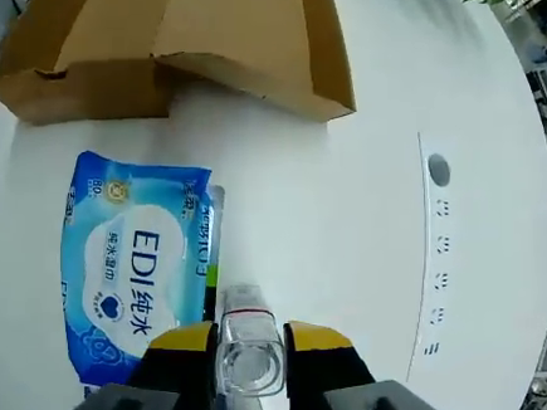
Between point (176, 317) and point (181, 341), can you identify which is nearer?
point (181, 341)

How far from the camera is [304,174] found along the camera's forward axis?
0.233m

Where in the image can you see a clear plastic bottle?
(250, 350)

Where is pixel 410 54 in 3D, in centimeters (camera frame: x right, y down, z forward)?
(19.9, -21.1, 29.5)

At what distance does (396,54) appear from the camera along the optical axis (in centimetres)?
28.7

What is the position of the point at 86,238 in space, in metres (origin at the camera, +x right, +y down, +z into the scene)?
(-0.131, 0.023, 0.152)

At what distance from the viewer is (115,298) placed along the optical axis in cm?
15.0

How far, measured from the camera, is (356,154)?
9.75 inches

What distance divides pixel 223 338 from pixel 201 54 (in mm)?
135

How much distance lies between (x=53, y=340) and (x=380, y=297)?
0.322 meters

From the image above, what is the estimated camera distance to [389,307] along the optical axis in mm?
236

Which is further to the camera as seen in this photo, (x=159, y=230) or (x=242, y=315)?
(x=159, y=230)

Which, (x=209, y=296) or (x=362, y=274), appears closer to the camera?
(x=209, y=296)

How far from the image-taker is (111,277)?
0.152m

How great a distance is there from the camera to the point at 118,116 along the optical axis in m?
0.194

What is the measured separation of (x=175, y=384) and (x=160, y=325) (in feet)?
0.370

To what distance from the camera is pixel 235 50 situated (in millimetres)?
177

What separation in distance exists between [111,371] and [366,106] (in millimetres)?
341
